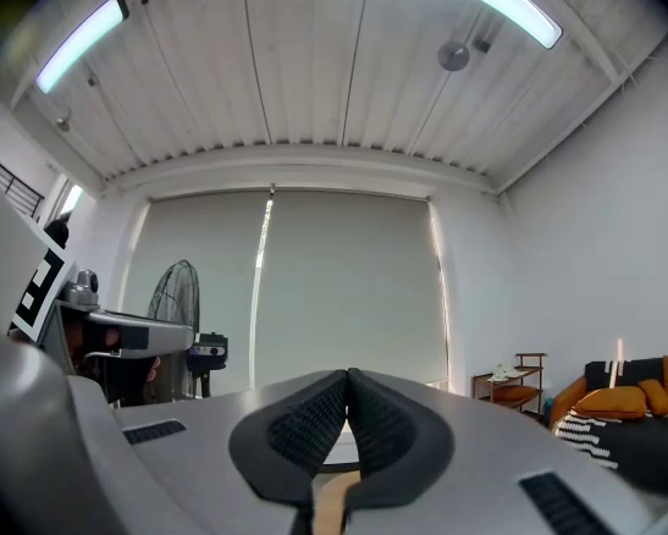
Input: Looking at this photo, what's the depth of point (437, 304)?
A: 5.9 ft
B: 3.0 ft
C: 11.7 ft
D: 1.5 ft
Output: A: 5.9 ft
Input: What depth does the camera see point (373, 227) at?
A: 2.0 ft
B: 6.6 ft
C: 3.6 ft
D: 1.1 ft
Output: B: 6.6 ft
Input: Check whether the distance from the camera to point (393, 299) is below 8 ft.
A: No
B: Yes
Output: B: Yes
Input: In terms of depth, which comes first from the camera: point (312, 359) or point (266, 199)?
A: point (312, 359)
B: point (266, 199)
Output: A: point (312, 359)
Input: Checking: how far is point (447, 257) from my camera right now?
A: 1.8 ft
B: 6.0 ft
C: 3.3 ft
Output: B: 6.0 ft
